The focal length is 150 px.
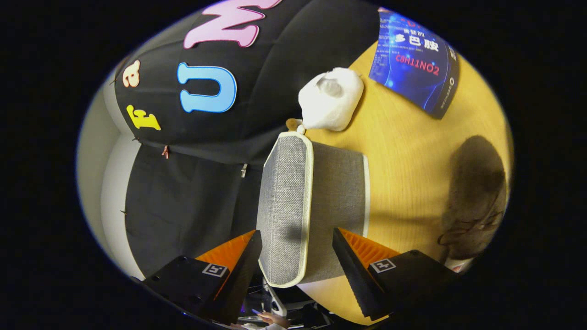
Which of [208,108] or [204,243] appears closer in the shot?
[208,108]

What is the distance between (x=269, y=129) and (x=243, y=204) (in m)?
0.622

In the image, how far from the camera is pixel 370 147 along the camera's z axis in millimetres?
269

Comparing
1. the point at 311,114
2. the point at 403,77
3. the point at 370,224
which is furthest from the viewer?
the point at 311,114

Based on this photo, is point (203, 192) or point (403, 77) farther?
point (203, 192)

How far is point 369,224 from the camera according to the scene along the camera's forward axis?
24.2 centimetres

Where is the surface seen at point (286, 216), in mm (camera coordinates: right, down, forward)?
(-14, 64, 177)

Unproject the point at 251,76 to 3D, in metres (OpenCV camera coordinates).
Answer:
(-0.172, -0.410, 0.441)

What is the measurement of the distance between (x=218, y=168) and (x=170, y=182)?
0.449m

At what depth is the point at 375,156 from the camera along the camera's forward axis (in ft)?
0.837

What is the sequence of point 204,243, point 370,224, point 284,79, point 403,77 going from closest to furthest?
1. point 403,77
2. point 370,224
3. point 284,79
4. point 204,243

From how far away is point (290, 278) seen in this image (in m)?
0.152

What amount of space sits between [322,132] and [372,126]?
0.703ft

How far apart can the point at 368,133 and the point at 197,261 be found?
1.114 feet

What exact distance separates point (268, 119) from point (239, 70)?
32.8 centimetres

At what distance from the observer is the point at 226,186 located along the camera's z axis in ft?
3.303

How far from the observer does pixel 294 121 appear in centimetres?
58.4

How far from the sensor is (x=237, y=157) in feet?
3.326

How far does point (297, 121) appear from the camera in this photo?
589 millimetres

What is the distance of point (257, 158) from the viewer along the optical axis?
1.032m

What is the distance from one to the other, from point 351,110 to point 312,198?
0.740 ft

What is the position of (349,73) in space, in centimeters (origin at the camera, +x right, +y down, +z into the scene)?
(11.1, -24.0, 24.4)

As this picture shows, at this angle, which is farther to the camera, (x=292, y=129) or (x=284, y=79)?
(x=292, y=129)
